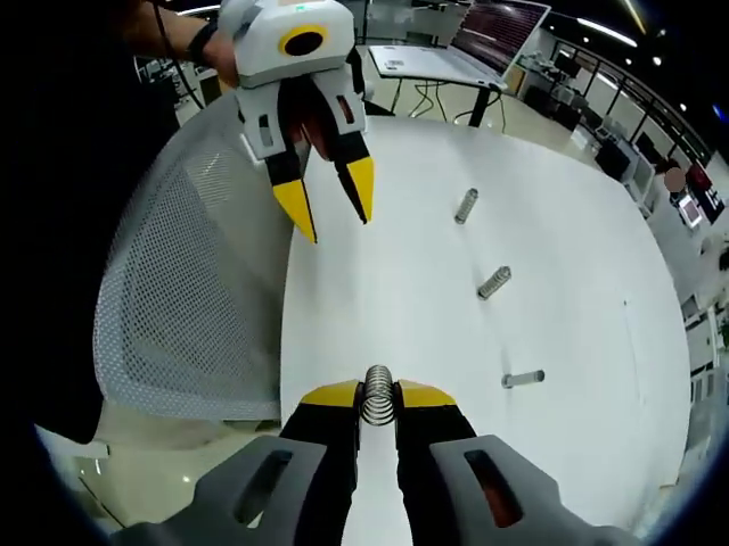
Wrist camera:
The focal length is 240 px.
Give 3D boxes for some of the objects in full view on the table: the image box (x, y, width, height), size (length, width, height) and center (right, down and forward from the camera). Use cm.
1. metal bolt: [501, 370, 45, 19]; [1.7, 1.1, 5.8]; [15.2, 10.4, 18.4] cm

